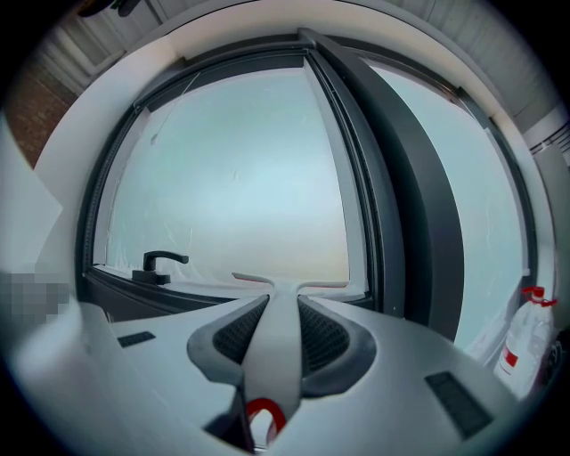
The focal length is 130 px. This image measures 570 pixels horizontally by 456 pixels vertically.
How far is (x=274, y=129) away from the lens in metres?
0.263

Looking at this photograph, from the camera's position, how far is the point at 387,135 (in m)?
0.129

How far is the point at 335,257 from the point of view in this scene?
0.205m

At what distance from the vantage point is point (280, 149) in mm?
250

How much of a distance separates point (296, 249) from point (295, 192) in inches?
3.88

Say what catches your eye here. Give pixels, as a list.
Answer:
- blade (294, 286)

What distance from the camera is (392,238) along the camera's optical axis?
12.8 centimetres

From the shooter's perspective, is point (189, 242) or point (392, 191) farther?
point (189, 242)

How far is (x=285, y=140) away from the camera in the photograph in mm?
255

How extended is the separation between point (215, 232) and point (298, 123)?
11.80 inches

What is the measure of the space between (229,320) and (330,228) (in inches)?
7.51

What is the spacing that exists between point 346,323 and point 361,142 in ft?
0.694

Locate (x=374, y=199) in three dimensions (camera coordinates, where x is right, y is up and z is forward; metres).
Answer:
(0.107, 0.037, 0.142)

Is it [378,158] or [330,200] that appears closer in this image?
[378,158]

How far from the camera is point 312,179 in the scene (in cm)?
23.3

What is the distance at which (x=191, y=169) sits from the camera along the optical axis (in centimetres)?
26.0

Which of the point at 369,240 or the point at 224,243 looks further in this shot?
the point at 224,243

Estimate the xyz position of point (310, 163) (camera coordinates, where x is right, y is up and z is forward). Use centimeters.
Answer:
(4.8, 12.7, 24.0)
